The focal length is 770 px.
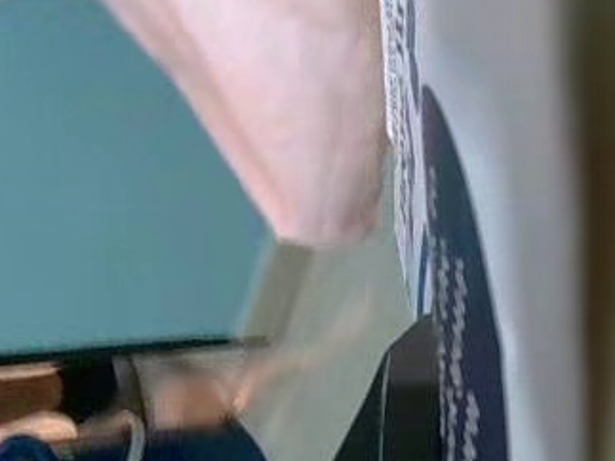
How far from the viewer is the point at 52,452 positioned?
0.981 m

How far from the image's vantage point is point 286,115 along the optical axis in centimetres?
28.1

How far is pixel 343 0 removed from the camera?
258 mm

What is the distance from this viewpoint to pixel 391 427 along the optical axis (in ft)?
0.249

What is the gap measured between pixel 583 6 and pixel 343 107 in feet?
0.781

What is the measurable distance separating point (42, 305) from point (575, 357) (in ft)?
2.892

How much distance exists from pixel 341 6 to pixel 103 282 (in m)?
0.701

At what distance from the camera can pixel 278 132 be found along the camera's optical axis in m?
0.285

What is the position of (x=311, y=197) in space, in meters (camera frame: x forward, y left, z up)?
(0.304, -0.002, 0.013)

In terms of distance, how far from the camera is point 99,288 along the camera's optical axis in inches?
35.62

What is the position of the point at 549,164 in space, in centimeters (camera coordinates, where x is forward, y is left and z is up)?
(5.3, -1.7, 0.5)

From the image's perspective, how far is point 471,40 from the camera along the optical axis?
6.3 cm

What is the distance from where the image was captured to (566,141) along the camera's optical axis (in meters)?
0.051

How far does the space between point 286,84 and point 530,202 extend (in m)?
0.225

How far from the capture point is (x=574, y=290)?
0.172ft

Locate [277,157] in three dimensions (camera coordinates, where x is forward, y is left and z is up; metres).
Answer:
(0.292, 0.010, 0.028)
